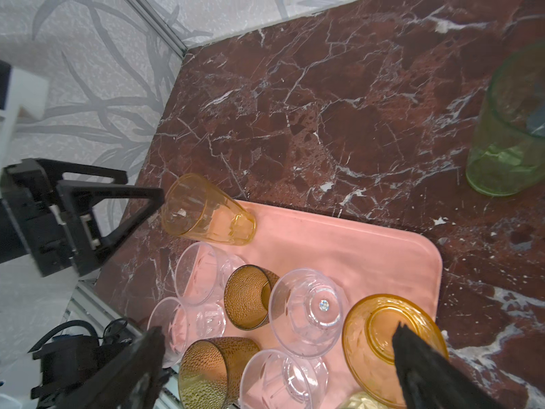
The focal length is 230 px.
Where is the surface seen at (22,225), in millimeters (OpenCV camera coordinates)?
(-174, 14, 163)

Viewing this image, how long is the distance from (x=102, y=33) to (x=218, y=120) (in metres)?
0.394

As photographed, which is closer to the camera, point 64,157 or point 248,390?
point 248,390

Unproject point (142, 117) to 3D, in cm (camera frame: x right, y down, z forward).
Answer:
(-40.3, -25.4, 72.4)

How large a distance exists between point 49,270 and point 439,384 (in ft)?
0.804

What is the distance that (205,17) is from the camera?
0.653 m

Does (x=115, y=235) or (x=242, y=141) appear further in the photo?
(x=242, y=141)

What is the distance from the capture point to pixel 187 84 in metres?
0.674

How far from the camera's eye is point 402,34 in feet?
1.274

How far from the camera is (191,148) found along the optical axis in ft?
1.895

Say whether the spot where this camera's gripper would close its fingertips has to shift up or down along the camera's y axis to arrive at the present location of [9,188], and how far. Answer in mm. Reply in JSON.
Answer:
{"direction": "up", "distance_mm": 62}

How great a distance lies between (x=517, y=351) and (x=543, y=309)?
0.047 meters

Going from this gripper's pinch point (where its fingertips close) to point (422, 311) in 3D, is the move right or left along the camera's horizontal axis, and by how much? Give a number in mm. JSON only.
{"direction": "right", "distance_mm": 130}

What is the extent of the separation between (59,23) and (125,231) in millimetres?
653

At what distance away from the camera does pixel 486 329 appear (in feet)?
0.791

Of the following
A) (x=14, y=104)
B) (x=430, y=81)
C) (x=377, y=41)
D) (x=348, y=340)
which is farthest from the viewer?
(x=377, y=41)

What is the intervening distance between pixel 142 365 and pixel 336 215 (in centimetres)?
31.2

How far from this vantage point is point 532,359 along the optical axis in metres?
0.220

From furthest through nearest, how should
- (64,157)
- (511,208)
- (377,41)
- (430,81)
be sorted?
(64,157) → (377,41) → (430,81) → (511,208)

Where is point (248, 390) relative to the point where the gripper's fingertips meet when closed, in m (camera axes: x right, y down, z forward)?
(-0.027, 0.148, 0.170)

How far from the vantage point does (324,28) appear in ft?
1.568

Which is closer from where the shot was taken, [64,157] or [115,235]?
[115,235]

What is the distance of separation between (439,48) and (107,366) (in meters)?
0.497

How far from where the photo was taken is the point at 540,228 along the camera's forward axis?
0.244 metres

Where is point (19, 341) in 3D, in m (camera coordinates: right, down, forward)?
(-0.617, 0.313, 0.568)

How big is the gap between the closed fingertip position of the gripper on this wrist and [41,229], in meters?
0.188

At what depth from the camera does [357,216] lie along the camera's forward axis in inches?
13.33
